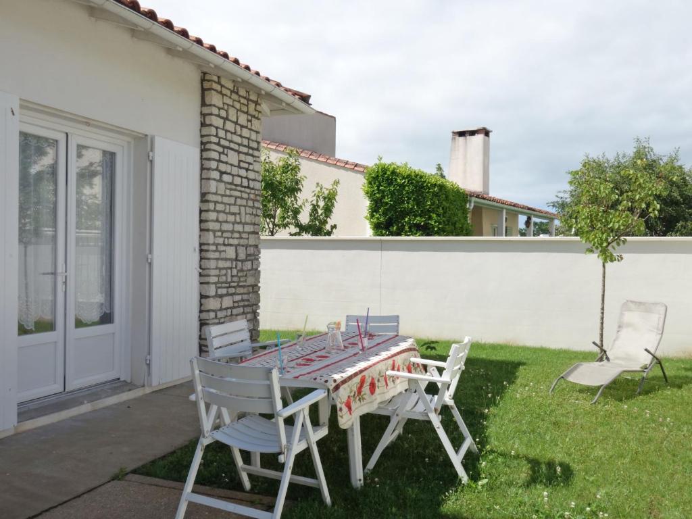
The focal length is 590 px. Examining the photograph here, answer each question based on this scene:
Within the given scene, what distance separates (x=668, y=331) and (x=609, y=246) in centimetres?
169

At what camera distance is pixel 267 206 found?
12.3 m

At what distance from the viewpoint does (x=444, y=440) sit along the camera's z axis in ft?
12.3

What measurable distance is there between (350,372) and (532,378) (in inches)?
155

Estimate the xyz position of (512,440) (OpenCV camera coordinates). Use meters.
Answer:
(1.26, 1.37, 4.48)

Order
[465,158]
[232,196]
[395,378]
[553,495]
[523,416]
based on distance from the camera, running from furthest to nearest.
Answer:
[465,158] → [232,196] → [523,416] → [395,378] → [553,495]

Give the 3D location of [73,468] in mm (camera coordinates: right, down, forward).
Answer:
(-1716, 1320, 3750)

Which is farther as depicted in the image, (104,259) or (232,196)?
(232,196)

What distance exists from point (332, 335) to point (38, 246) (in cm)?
252

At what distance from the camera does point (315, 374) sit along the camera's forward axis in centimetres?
351

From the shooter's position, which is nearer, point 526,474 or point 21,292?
point 526,474

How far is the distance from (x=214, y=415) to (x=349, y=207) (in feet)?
35.7

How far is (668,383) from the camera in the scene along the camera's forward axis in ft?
21.8

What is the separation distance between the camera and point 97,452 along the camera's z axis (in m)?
4.04

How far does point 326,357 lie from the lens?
13.6 ft

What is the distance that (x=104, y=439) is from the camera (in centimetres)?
431

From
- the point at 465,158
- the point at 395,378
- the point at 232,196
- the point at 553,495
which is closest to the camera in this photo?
the point at 553,495

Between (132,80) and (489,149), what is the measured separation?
1663cm

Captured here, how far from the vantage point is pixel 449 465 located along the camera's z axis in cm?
399

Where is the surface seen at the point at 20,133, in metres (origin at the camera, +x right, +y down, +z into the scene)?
(-2.54, -0.98, 4.64)

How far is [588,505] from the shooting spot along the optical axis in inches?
132

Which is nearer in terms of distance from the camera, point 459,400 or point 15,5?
point 15,5

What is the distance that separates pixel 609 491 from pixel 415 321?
6.59 m
